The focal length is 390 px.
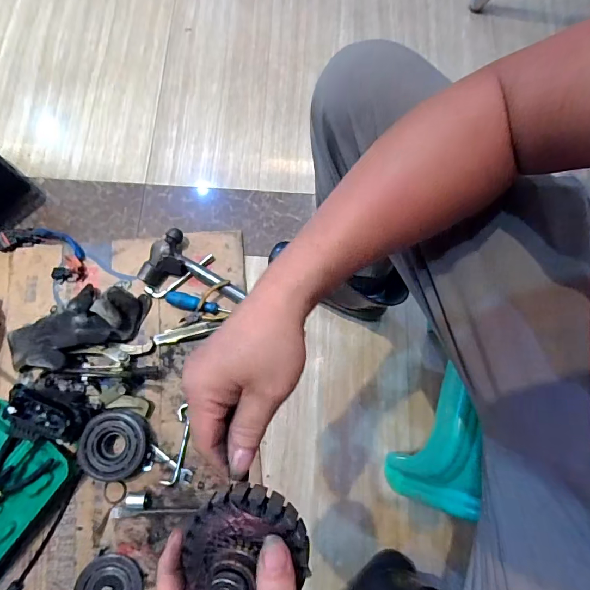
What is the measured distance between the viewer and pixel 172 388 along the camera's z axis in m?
0.729

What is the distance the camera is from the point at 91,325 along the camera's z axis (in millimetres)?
724

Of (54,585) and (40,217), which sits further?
(40,217)

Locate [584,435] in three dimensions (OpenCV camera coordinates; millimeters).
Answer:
(242, 117, 328)

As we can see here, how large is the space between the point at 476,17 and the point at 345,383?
41.39 inches

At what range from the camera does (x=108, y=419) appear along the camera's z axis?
2.210ft

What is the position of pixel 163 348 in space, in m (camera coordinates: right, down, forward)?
(-0.250, 0.102, 0.742)

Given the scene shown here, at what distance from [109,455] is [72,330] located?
23.2 centimetres

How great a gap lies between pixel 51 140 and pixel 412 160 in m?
0.862

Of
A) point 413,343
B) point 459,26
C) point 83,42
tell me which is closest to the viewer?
point 413,343

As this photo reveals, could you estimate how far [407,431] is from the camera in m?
0.729

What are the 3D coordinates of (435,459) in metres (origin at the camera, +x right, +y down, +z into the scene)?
(0.204, 0.239, 0.572)

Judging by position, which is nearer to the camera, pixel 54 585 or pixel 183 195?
pixel 54 585

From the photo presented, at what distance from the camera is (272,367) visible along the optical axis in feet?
0.825

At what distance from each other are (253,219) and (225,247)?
89mm

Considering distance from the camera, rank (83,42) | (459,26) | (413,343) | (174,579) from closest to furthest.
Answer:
(174,579)
(413,343)
(83,42)
(459,26)

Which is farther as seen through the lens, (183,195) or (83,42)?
(83,42)

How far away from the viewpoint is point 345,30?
3.414 feet

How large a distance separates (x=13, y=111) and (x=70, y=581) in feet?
3.066

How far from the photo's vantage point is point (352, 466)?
72.2 centimetres

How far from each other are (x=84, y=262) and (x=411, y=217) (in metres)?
0.713

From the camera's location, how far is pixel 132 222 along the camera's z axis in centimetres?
81.8

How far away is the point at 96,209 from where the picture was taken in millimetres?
820
